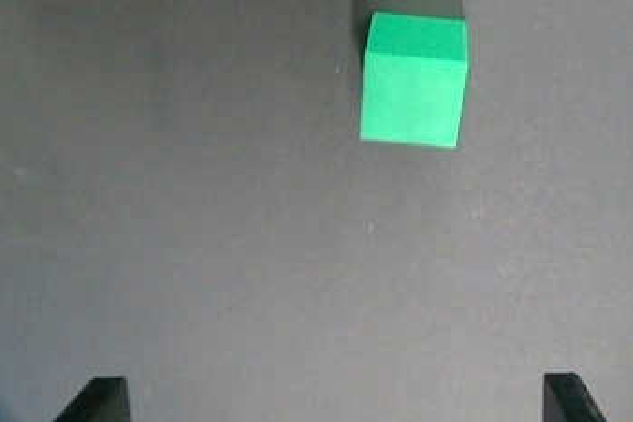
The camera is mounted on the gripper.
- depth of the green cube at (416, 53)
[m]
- 0.240 m
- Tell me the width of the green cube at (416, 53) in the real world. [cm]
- 3.4 cm
